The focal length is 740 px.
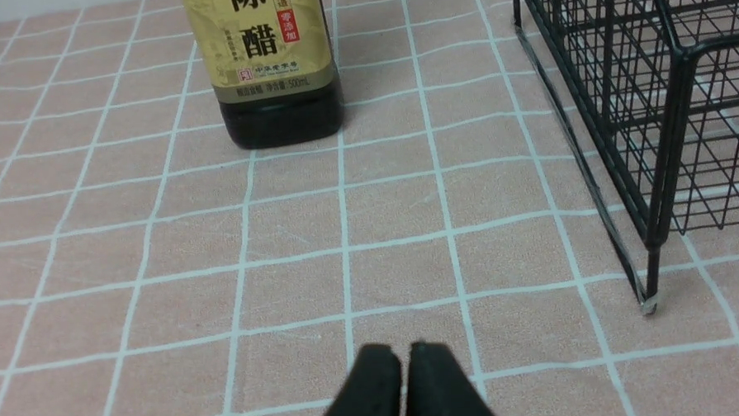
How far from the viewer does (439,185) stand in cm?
36.3

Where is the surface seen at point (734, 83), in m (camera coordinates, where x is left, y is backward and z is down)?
(-0.187, -0.379, -0.064)

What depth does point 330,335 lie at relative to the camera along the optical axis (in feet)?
0.99

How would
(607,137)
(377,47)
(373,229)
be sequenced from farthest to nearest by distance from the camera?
1. (377,47)
2. (373,229)
3. (607,137)

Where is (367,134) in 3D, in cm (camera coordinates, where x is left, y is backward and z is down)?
(0.1, -40.7, -4.0)

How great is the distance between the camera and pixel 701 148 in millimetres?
347

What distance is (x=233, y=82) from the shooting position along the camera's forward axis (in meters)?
0.39

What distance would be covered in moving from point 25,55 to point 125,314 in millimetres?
305

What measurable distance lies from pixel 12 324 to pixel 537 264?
0.23m

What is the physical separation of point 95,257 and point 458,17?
273mm

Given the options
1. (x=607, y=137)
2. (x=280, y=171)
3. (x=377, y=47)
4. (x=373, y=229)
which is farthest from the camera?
(x=377, y=47)

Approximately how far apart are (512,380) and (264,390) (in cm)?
9.4

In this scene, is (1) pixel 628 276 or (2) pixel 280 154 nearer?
(1) pixel 628 276

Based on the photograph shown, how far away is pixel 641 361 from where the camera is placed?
0.27 metres

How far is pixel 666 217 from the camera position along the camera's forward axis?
23.7cm

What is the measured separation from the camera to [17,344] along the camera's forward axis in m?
0.33

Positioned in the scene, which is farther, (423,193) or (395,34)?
(395,34)

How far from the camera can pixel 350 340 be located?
11.79 inches

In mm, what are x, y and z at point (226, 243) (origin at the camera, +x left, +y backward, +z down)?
(68, -358, 17)

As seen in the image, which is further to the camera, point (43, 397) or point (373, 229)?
point (373, 229)

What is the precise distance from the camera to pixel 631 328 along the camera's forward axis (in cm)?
27.9

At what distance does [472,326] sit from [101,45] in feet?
1.24

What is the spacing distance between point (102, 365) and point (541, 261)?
0.616 feet
